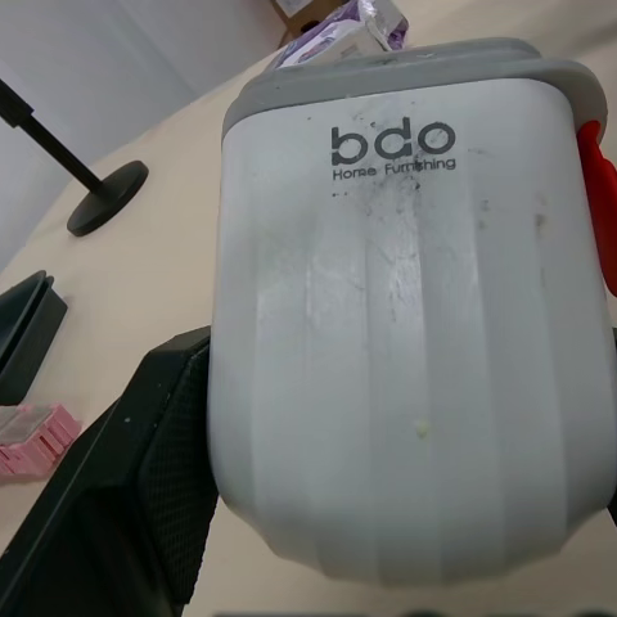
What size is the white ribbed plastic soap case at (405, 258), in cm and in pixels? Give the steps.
True size ≈ 8.2 cm
Edges: (392, 54), (427, 583)
Apparent size = √((427 - 392)² + (583 - 54)²) = 530 px
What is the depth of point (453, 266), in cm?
7.1
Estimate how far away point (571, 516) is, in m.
0.066
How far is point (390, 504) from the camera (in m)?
0.064
